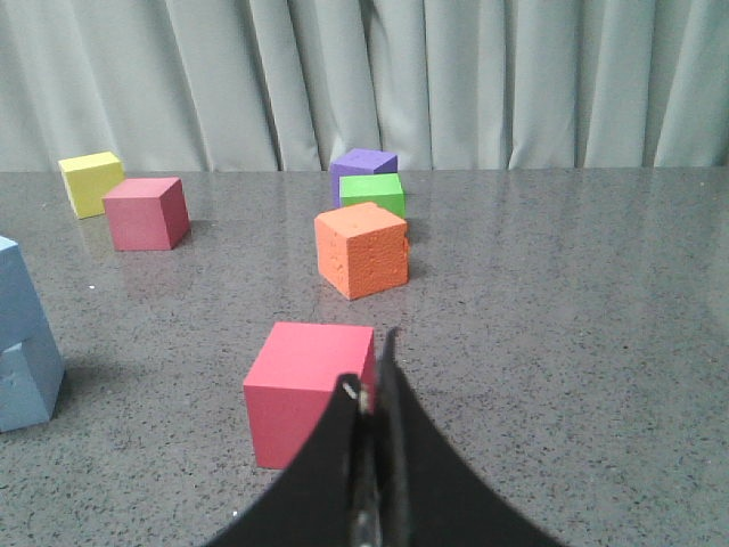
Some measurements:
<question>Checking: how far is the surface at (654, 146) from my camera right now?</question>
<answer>Around 74.9 cm</answer>
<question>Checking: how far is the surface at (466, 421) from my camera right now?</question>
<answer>Around 34.8 cm</answer>
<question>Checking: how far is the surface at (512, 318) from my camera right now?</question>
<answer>Around 44.7 cm</answer>
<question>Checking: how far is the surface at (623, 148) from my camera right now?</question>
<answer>Around 74.5 cm</answer>
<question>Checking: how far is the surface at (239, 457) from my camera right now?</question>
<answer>Around 33.1 cm</answer>
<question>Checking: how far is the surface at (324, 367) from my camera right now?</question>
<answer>Around 30.6 cm</answer>
